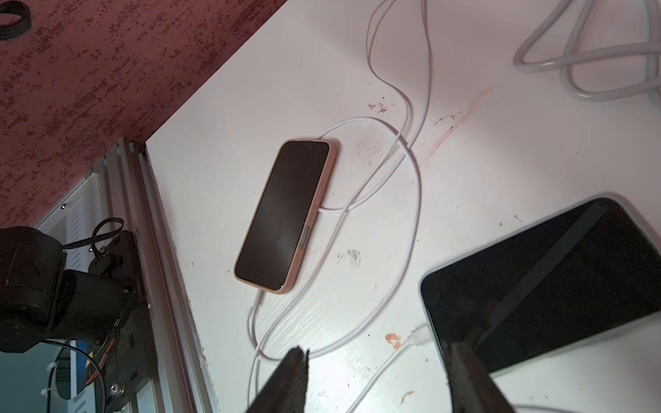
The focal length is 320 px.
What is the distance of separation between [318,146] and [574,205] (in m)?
0.24

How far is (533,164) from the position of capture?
236 millimetres

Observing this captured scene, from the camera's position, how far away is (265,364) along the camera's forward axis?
30.2 cm

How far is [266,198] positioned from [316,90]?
141mm

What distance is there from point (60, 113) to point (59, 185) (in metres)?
0.13

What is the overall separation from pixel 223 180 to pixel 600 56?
0.41 metres

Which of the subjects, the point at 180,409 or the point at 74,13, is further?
the point at 74,13

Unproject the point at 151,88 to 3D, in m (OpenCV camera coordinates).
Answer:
(-0.298, -0.190, 0.584)

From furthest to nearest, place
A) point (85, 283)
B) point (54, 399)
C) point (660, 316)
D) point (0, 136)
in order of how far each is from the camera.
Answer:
1. point (0, 136)
2. point (54, 399)
3. point (85, 283)
4. point (660, 316)

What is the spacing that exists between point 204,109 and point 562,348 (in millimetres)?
515

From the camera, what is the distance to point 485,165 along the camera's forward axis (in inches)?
10.10

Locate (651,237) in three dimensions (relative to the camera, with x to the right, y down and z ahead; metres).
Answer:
(0.206, 0.019, 0.185)

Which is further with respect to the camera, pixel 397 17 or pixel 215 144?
pixel 215 144

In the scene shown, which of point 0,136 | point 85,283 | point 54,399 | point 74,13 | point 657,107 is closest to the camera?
point 657,107

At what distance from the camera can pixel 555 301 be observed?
19.6 centimetres

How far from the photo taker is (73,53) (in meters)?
0.51

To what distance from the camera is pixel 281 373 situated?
0.09m

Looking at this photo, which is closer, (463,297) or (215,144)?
(463,297)

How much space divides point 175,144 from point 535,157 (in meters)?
0.48

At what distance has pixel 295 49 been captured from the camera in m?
0.46

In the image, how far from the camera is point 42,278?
0.34m

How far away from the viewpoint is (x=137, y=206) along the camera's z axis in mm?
506

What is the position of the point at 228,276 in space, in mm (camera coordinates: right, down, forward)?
(-103, 66, 363)
